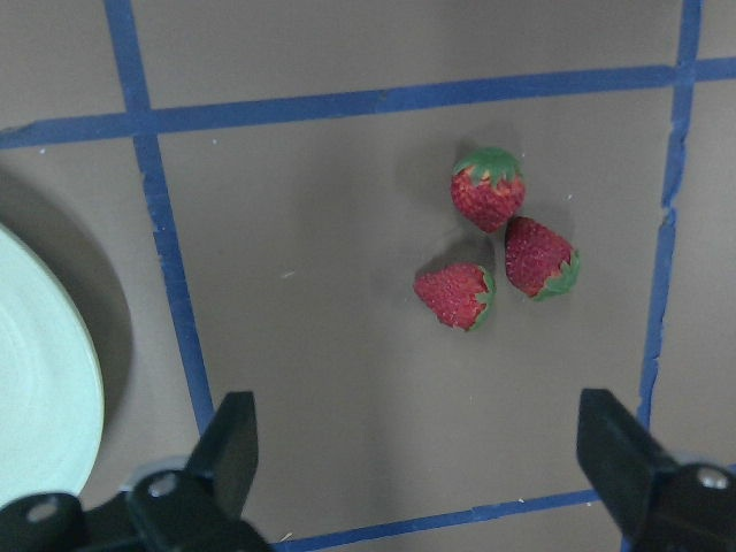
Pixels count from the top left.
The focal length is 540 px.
Which is the more faraway one, the surface at 713,30 or the surface at 280,461? The surface at 280,461.
